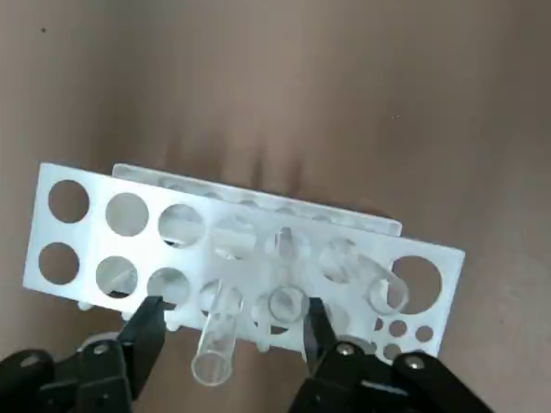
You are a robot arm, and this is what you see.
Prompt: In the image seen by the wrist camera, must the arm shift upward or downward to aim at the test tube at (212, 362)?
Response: I'd say down.

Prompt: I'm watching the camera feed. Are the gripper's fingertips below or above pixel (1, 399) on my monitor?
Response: The gripper's fingertips appear above pixel (1, 399) in the picture.

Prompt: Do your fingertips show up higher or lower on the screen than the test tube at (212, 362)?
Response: In the photo, the fingertips appear higher than the test tube at (212, 362).

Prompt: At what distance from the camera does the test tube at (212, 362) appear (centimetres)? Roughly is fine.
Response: About 14 centimetres from the camera.

